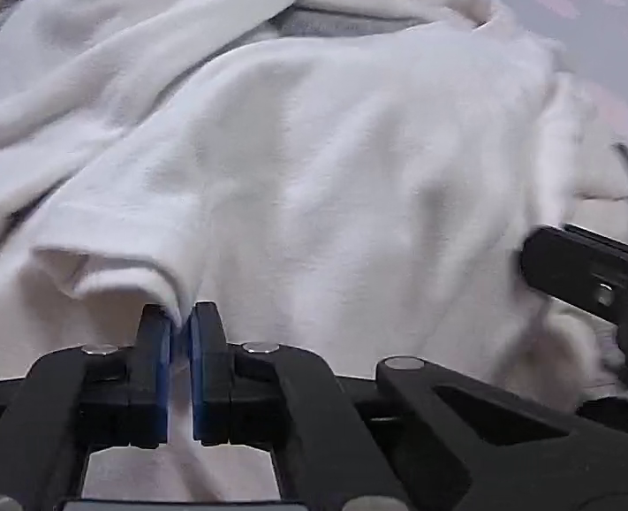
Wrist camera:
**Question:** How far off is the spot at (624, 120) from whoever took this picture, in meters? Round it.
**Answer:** 0.54 meters.

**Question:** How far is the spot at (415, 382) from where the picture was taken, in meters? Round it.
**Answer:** 0.10 meters.

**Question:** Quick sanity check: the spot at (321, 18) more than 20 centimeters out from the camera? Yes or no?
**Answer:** Yes.

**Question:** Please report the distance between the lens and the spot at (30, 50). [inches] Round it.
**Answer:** 10 inches.

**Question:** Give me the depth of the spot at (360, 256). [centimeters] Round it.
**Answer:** 20 centimeters.

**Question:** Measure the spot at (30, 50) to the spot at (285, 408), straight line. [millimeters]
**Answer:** 217 millimeters.

